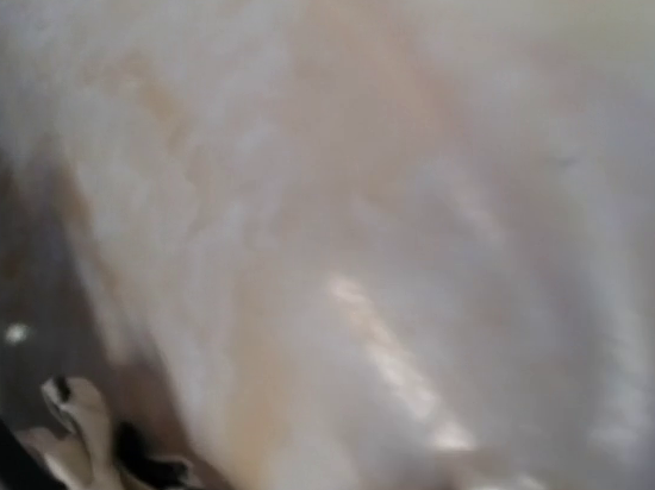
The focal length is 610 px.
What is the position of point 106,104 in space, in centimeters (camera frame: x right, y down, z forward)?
(-7.1, -4.5, 18.6)

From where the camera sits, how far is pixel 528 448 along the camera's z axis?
0.09 meters

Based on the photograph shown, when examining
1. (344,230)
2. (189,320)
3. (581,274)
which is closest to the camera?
(581,274)

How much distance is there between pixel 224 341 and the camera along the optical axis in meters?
0.14

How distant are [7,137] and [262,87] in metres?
0.16

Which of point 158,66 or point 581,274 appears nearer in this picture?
point 581,274

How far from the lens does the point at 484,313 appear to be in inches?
3.99

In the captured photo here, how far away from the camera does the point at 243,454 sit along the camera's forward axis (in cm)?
13.7

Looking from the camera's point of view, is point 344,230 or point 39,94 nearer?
point 344,230

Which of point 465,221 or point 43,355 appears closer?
point 465,221

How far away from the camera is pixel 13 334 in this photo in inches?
8.85

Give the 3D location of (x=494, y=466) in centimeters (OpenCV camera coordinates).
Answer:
(2.8, 3.8, 9.8)

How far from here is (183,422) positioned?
0.15 metres

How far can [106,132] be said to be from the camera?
7.27 inches

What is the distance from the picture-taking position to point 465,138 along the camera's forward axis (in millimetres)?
106

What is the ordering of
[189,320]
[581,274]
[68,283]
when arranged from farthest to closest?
[68,283]
[189,320]
[581,274]

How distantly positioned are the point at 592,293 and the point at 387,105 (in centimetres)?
5.3

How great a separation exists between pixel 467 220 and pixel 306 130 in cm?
4.4

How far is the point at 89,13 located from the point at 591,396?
0.20m

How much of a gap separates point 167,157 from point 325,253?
0.206 feet

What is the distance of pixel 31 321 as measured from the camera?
0.703 ft

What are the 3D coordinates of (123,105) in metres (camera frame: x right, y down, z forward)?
(-0.063, -0.043, 0.180)
